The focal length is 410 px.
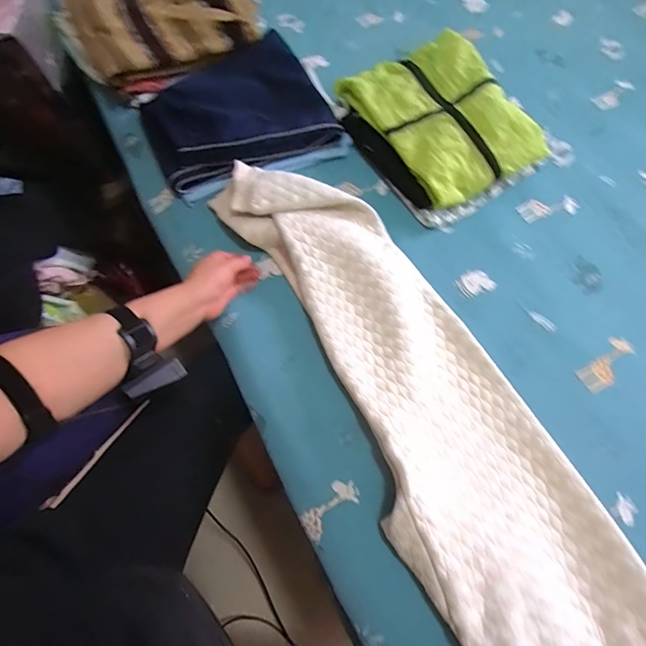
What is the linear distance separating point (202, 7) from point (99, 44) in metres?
0.187

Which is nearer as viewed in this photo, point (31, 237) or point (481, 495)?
point (481, 495)

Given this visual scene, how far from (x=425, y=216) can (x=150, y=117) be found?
482mm

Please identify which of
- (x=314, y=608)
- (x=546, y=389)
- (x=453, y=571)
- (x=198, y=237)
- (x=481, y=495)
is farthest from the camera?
(x=314, y=608)

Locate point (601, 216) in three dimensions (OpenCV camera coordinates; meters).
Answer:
(0.451, -0.173, 0.658)

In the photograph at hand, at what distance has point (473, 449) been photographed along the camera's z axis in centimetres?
48.9

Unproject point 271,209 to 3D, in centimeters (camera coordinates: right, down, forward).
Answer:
(-7.6, -16.9, 60.5)

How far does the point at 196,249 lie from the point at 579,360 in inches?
22.83

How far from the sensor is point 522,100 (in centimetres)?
76.0

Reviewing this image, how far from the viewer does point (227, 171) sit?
65.7 centimetres

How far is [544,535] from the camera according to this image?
44.4 cm

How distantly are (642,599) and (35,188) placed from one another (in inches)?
39.20

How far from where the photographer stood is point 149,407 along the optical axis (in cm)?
56.2

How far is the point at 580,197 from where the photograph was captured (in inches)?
26.41

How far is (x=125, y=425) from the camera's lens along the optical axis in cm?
54.3

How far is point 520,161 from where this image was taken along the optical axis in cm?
62.7

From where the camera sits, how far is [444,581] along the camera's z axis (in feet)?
1.356

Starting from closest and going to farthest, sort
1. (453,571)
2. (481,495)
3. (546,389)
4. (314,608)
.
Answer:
1. (453,571)
2. (481,495)
3. (546,389)
4. (314,608)

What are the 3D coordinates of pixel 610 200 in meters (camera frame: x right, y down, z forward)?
(0.476, -0.203, 0.669)

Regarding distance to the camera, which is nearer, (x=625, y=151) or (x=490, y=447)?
(x=490, y=447)

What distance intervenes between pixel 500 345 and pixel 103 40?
2.585 feet

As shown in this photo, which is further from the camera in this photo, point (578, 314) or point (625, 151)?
point (625, 151)

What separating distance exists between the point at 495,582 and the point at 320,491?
0.205 m
